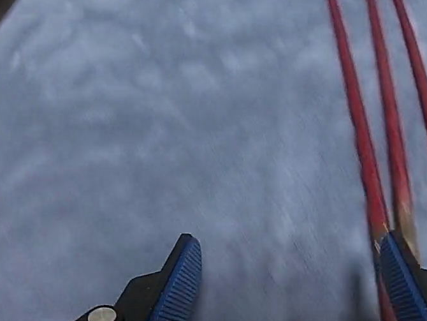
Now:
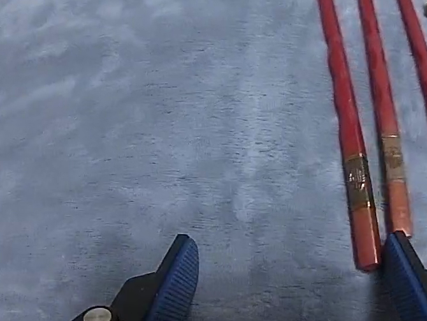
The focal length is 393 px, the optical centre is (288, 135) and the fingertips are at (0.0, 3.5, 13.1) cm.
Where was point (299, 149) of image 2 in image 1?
[328, 223]
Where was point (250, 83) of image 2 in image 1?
[284, 159]
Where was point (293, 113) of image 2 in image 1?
[322, 189]
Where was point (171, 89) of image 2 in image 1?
[212, 162]
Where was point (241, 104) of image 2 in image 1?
[276, 179]
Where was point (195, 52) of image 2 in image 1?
[233, 128]
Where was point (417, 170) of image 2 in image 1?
[426, 237]
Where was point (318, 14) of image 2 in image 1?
[343, 90]
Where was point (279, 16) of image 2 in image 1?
[307, 93]
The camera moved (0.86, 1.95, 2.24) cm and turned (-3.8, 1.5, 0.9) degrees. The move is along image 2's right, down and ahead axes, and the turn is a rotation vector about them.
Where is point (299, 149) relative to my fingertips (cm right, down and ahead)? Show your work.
In image 1: (328, 223)
Lens distortion: small
With the camera's turn undone = (328, 223) rotated by (3.8, -1.5, -0.9) degrees = (318, 195)
Parallax in y = 195 − 149 = 46 px
Pixels from centre = 195 − 135 = 60 px
Depth = (focal length × move down − pixels from centre × move ahead) / parallax = (393 × 1.95 − 60 × 2.24) / 46 = (766.35 − 134.4) / 46 = 631.95 / 46 = 13.7 cm
Right of the camera = (x − centre x) × depth / focal length = (299 − 288) × 13.7 / 393 = 0.4 cm
Down from the camera = (y − centre y) × depth / focal length = (149 − 135) × 13.7 / 393 = 0.5 cm
From the fingertips = (right, down, depth) − fingertips = (0.4, 0.5, 13.7) − (0.0, 3.5, 13.1) = (0.4, -3.0, 0.6) cm
If I closed now, would that point be between the fingertips? no
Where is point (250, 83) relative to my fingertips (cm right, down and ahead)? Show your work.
In image 1: (284, 159)
Lens distortion: small
With the camera's turn undone = (284, 159) rotated by (3.8, -1.5, -0.9) degrees = (274, 133)
Parallax in y = 133 − 83 = 50 px
Pixels from centre = 133 − 135 = -2 px
Depth = (focal length × move down − pixels from centre × move ahead) / parallax = (393 × 1.95 − (-2) × 2.24) / 50 = (766.35 − (-4.48)) / 50 = 770.83 / 50 = 15.4 cm
Right of the camera = (x − centre x) × depth / focal length = (250 − 288) × 15.4 / 393 = -1.5 cm
Down from the camera = (y − centre y) × depth / focal length = (83 − 135) × 15.4 / 393 = -2.0 cm
From the fingertips = (right, down, depth) − fingertips = (-1.5, -2.0, 15.4) − (0.0, 3.5, 13.1) = (-1.5, -5.5, 2.3) cm
If I closed now, would that point be between the fingertips? no
